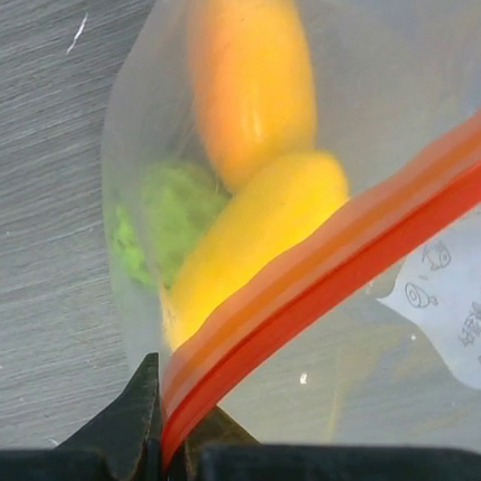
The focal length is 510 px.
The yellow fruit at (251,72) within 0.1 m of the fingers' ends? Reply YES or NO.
NO.
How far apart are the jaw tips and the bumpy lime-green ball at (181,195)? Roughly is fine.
18 cm.
